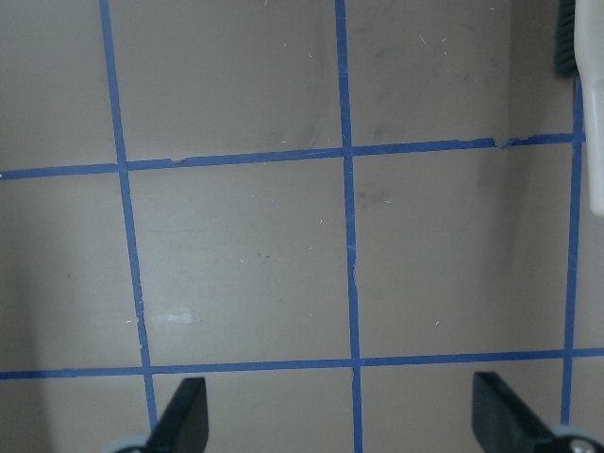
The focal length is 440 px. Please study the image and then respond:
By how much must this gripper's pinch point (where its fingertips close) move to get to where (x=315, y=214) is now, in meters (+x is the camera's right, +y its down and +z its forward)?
(0.001, -0.072, 0.315)

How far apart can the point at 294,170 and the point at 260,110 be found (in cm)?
7.2

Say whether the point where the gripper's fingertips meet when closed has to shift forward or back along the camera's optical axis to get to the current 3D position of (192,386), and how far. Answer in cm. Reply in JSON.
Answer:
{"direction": "back", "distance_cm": 2.3}

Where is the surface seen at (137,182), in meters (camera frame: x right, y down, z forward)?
(-0.181, -0.050, 0.478)

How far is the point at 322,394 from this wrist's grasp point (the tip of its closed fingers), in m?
0.375

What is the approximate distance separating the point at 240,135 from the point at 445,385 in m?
0.364

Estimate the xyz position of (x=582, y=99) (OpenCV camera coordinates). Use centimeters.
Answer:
(28.5, -13.1, 44.4)

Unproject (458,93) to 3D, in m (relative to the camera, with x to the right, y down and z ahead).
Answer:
(0.159, -0.138, 0.449)

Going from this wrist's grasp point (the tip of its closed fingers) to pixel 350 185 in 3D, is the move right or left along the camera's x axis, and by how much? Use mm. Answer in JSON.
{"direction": "right", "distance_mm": 39}

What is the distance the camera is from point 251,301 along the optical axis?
49.5 centimetres

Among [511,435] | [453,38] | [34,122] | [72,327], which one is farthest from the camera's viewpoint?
[72,327]

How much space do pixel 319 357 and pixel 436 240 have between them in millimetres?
187

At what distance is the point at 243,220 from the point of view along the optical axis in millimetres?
480

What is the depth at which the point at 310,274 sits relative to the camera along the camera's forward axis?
48.7 centimetres

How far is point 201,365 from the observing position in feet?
1.673

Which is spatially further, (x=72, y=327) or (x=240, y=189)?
(x=72, y=327)

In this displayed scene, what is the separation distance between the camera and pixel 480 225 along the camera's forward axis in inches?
18.52

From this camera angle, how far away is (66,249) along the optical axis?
494mm

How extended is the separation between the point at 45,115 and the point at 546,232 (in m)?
0.553

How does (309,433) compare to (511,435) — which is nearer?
(511,435)

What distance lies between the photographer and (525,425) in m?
0.112

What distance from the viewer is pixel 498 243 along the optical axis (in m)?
0.473

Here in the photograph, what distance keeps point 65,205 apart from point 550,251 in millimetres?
534

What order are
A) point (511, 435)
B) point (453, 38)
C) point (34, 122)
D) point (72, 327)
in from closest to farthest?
point (511, 435)
point (453, 38)
point (34, 122)
point (72, 327)

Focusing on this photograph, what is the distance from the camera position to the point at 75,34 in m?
0.454

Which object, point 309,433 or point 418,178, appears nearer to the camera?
point 418,178

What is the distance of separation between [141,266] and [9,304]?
0.545ft
